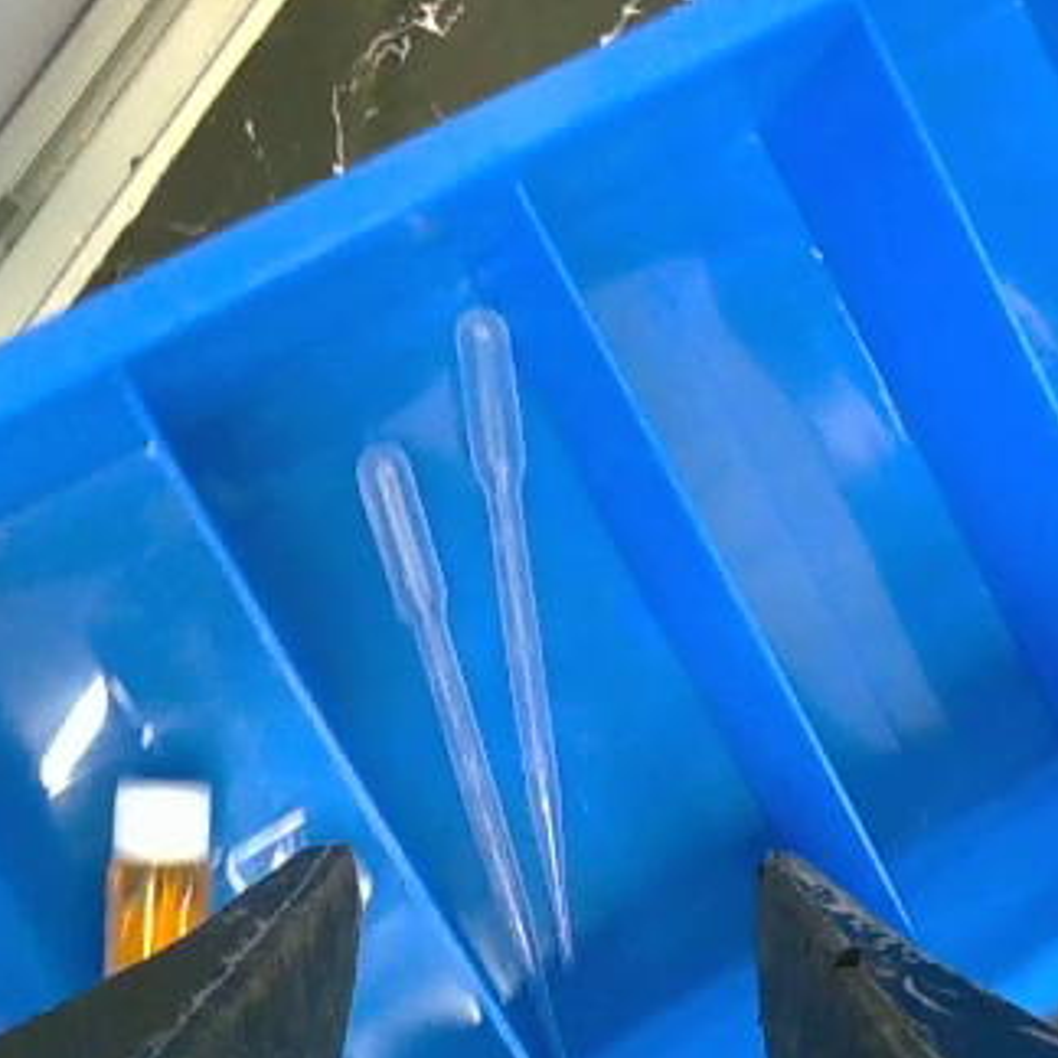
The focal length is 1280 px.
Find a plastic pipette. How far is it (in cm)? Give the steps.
Position in the image: (484, 334)
Edges: (480, 307), (542, 862)
Apparent size = √((542 - 480)² + (862 - 307)²) = 558 px
Actual size ≈ 13.1 cm
Distance = focal length · actual size / apparent size = 1280 · 13.1 / 558 = 30.1 cm
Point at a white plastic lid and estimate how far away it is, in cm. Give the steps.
Position in the image: (158, 814)
Edges: (115, 821), (210, 821)
Apparent size = 210 - 115 = 95 px
Actual size ≈ 2.0 cm
Distance = focal length · actual size / apparent size = 1280 · 2.0 / 95 = 26.9 cm
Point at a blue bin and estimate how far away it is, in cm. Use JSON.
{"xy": [1053, 471], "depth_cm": 27.8}
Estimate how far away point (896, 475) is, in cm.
32.1
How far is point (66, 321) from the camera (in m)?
0.20
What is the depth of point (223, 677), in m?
0.29
